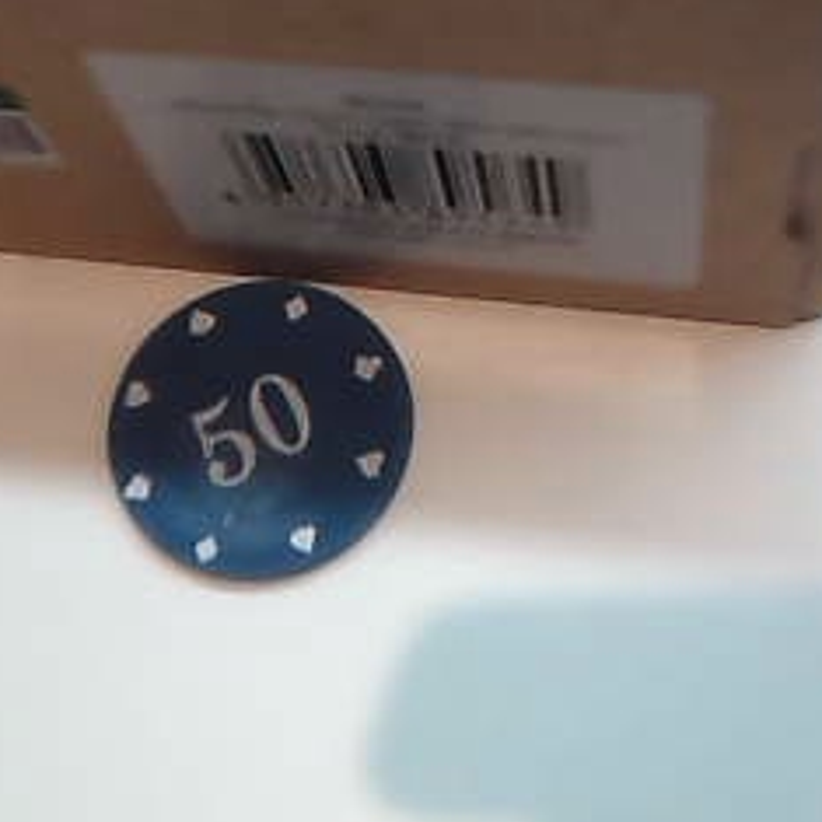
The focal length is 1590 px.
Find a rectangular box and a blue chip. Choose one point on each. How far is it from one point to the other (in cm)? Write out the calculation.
Rectangular box: at (540, 57), depth ≈ 13.9 cm
Blue chip: at (260, 424), depth ≈ 19.6 cm
Offset in the image plane ≈ 3.4 cm
Depth offset = 19.6 - 13.9 = 5.7 cm
Distance = √(offset in the image plane² + depth offset²) = √(3.4² + 5.7²) = 6.6 cm
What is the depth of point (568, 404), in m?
0.189
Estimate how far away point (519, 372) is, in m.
0.191
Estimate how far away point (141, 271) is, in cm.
20.5
